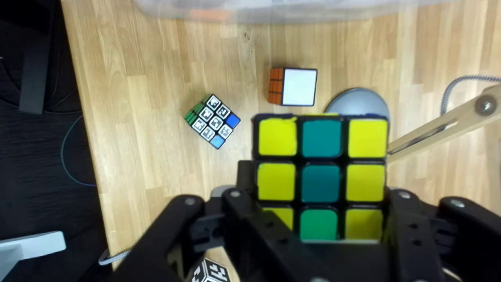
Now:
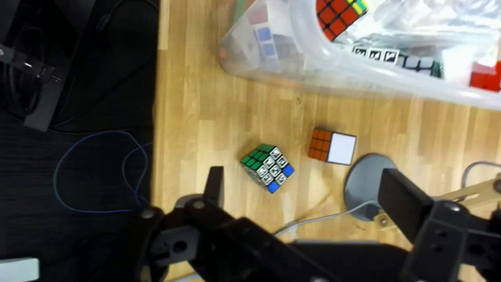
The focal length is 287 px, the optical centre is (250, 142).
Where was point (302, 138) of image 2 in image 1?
[258, 82]
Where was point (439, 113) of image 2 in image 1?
[441, 26]
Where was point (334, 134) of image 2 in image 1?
[286, 71]
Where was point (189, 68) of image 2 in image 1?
[100, 17]
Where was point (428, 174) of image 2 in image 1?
[429, 104]
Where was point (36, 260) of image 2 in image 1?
[60, 233]
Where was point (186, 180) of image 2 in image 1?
[126, 145]
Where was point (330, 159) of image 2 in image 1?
[286, 101]
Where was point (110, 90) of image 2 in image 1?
hidden
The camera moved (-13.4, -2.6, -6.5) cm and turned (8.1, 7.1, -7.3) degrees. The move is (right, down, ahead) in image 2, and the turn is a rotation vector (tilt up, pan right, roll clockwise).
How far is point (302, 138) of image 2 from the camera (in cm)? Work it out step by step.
Match in image 1: (258, 82)
Lens distortion: small
With the camera's turn undone = (258, 82) rotated by (-8.1, -7.1, 7.3) degrees = (227, 122)
Parallax in x = 227 - 302 = -75 px
Pixels from centre = 227 - 250 = -23 px
Depth = (focal length · move right - pixels from centre · move ahead) / parallax = (287 · (-13.4) - (-23) · (-6.5)) / (-75) = (-3845.8 - 149.5) / (-75) = -3995.3 / (-75) = 53.3 cm
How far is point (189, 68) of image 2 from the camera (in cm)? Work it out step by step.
Match in image 1: (100, 17)
Lens distortion: small
With the camera's turn undone = (100, 17) rotated by (-8.1, -7.1, 7.3) degrees = (77, 36)
Parallax in x = 77 - 189 = -112 px
Pixels from centre = 77 - 250 = -173 px
Depth = (focal length · move right - pixels from centre · move ahead) / parallax = (287 · (-13.4) - (-173) · (-6.5)) / (-112) = (-3845.8 - 1124.5) / (-112) = -4970.3 / (-112) = 44.4 cm
